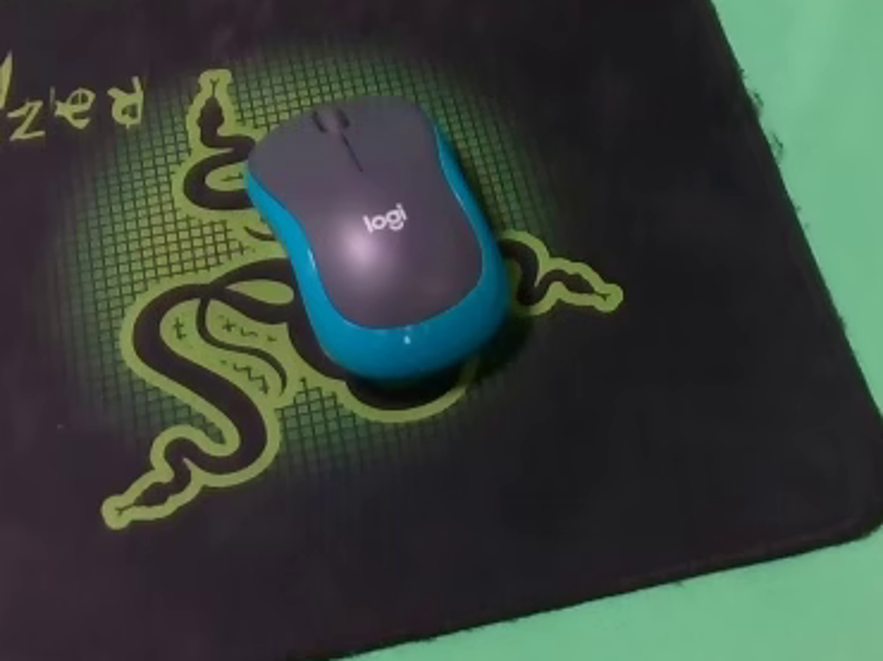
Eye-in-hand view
When swapping the green snake logo and the mouse, which object travels toward the right of the frame: the green snake logo or the mouse?
the green snake logo

If this photo were rotated 90 degrees clockwise, would the green snake logo end up nearer the bottom or top?
top

